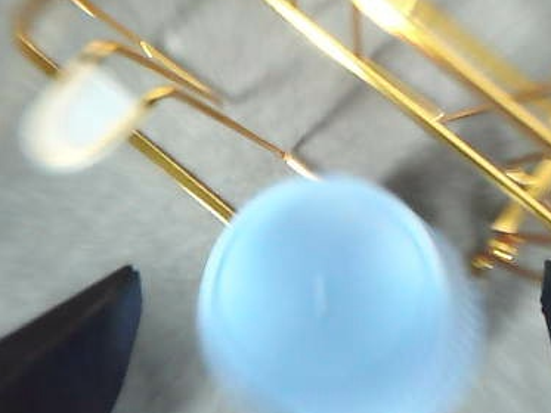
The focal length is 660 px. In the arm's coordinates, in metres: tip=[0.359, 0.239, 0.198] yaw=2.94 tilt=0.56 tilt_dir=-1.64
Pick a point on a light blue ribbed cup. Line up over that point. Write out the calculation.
Light blue ribbed cup: at (340, 319)
Going straight down, the gripper lands at: (353, 280)
Gap right in the image ≈ -0.002 m
Gap up in the image ≈ -0.009 m
Image right, in the arm's axes = (cos(yaw), sin(yaw)) = (cos(2.94), sin(2.94)) = (-0.980, 0.200)
Image up, in the arm's axes = (-sin(yaw), cos(yaw)) = (-0.200, -0.980)
Move = gap right × image right + gap up × image up = -0.002 × (-0.980, 0.200) + (-0.009) × (-0.200, -0.980) = (0.004, 0.008) m
New position = tip + move = (0.359, 0.239) + (0.004, 0.008) = (0.363, 0.247) m
Length of the move = √(0.004² + 0.008²) = 0.009 m
Lined up before moving (within 0.02 m)? 0.009 < 0.02, so yes
